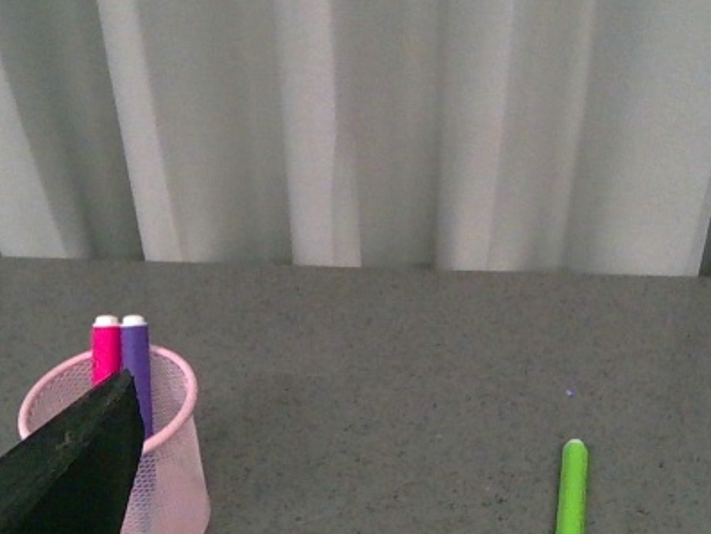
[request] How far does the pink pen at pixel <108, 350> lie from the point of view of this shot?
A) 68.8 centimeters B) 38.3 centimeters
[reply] B
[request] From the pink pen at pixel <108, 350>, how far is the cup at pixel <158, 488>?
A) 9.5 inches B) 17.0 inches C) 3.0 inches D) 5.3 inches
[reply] C
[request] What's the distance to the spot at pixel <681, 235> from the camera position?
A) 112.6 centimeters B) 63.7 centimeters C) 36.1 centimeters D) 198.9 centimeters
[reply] B
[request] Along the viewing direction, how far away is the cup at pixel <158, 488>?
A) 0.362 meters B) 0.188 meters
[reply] A
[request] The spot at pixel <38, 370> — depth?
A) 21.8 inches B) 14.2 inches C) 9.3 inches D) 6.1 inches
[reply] A
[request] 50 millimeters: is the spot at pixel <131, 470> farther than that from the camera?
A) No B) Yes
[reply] B
